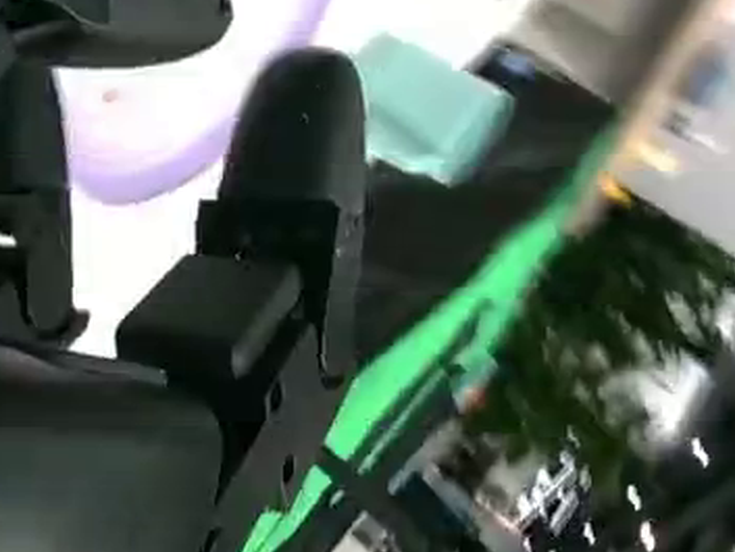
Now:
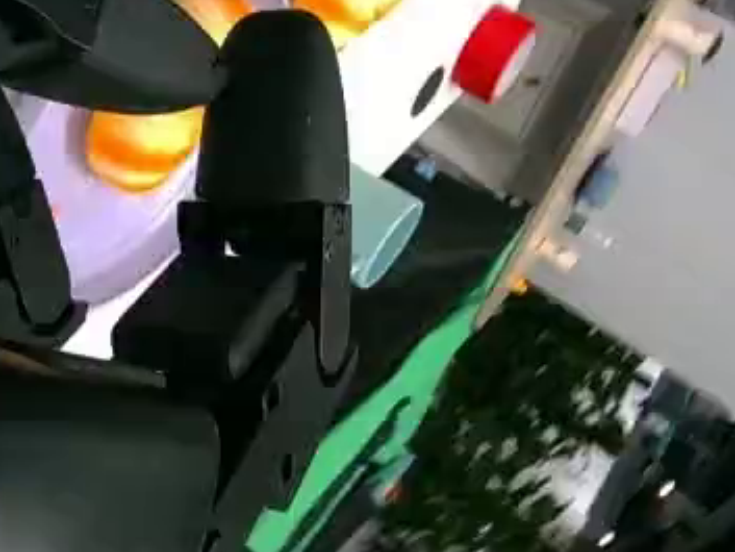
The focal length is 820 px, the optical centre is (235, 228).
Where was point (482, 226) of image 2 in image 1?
[574, 124]
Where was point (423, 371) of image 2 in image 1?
[506, 275]
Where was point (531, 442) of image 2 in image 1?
[621, 350]
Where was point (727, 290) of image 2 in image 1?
out of view
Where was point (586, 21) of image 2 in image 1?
out of view
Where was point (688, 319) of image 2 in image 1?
out of view
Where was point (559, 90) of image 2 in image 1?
out of view
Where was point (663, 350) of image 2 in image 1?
out of view
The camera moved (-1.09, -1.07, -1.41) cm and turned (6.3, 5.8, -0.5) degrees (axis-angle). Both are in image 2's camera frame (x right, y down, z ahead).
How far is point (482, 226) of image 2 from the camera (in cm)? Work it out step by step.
In image 1: (574, 124)
Lens distortion: small
With the camera's turn undone = (574, 124) rotated by (-6.3, -5.8, 0.5) degrees = (479, 219)
Parallax in y = 219 − 226 = -7 px, too small to triangulate
Depth by eye ≈ 121.4 cm
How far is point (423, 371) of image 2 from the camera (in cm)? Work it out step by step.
In image 1: (506, 275)
Lens distortion: small
With the camera's turn undone = (506, 275) rotated by (-6.3, -5.8, 0.5) degrees = (418, 366)
Parallax in x = 418 − 423 = -5 px, too small to triangulate
Depth by eye ≈ 126.6 cm
